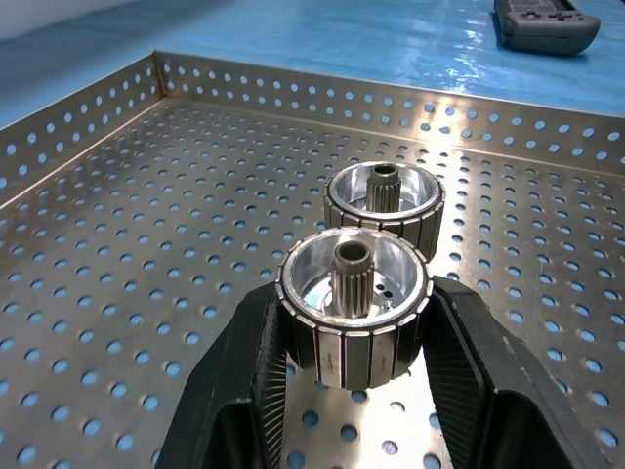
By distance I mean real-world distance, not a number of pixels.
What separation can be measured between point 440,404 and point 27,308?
0.651 ft

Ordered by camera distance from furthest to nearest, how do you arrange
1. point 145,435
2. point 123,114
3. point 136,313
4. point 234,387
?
point 123,114 > point 136,313 > point 145,435 > point 234,387

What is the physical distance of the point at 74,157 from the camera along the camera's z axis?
11.20 inches

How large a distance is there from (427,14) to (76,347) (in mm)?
666

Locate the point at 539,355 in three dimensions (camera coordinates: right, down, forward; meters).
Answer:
(0.099, 0.051, 0.163)

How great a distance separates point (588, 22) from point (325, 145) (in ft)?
1.227

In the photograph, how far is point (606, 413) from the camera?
0.475ft

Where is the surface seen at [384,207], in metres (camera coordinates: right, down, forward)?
(0.021, -0.009, 0.112)

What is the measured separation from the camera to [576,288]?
0.191 metres

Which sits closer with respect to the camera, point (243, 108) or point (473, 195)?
point (473, 195)

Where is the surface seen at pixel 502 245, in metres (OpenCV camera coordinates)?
(0.107, 0.005, 0.213)

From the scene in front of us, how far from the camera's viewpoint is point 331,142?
299mm

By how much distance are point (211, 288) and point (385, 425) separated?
0.341 feet

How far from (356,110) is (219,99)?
129 millimetres

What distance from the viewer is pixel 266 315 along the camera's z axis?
7.7cm

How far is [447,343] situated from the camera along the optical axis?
0.240 ft

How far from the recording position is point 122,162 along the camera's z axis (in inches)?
11.02

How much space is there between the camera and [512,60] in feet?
1.497

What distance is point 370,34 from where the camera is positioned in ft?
1.719

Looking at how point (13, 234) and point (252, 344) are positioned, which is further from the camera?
point (13, 234)

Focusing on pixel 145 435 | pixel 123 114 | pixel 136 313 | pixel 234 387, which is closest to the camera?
pixel 234 387

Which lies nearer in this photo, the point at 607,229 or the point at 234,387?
the point at 234,387

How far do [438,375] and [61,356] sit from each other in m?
0.166
